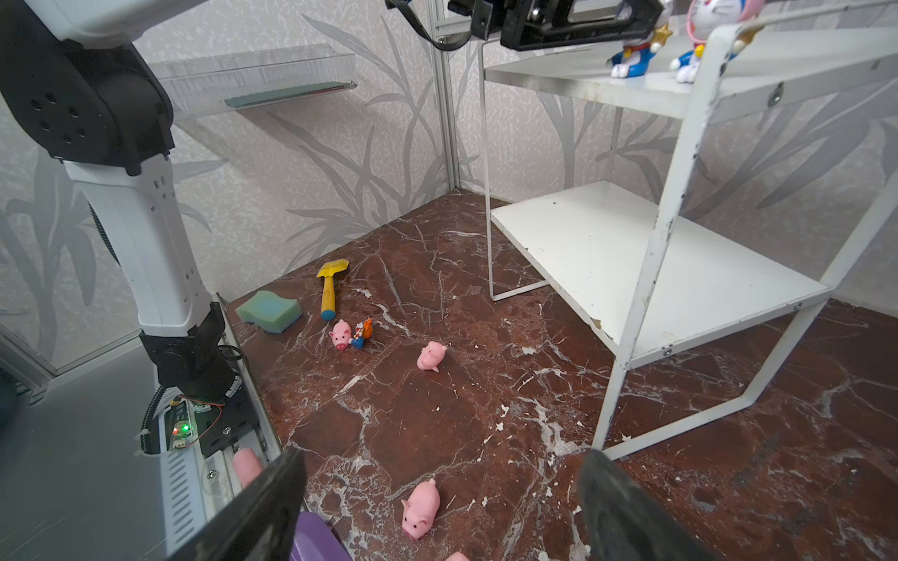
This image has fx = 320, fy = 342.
**Question:** After applying np.flipud to the image, which would appear lower, the pink pig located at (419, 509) or the figurine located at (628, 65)?
**Answer:** the figurine

**Question:** Which way, right or left in the image, would the figurine be shoved if the pink pig were pushed straight into it?
**Answer:** right

**Question:** Suppose a sound pulse were emitted from the camera. Which would it hit sooner, the pink pig or the figurine?
**Answer:** the figurine

**Question:** From the camera's view, the figurine is on which side of the pink pig: right or left?
**Answer:** right

**Question:** If the pink pig gets picked up only if it is not closer to the camera than the figurine, does the pink pig get picked up?
**Answer:** yes

